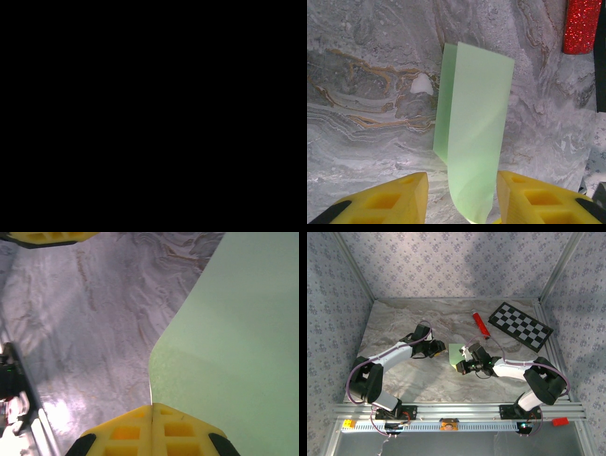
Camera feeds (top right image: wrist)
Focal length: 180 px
lens-to-point (574, 135) distance - 427 millimeters
lens-to-point (465, 126) distance - 166 millimeters
lens-to-point (495, 39) distance - 196 millimeters
lens-to-point (391, 197) distance - 71 millimeters
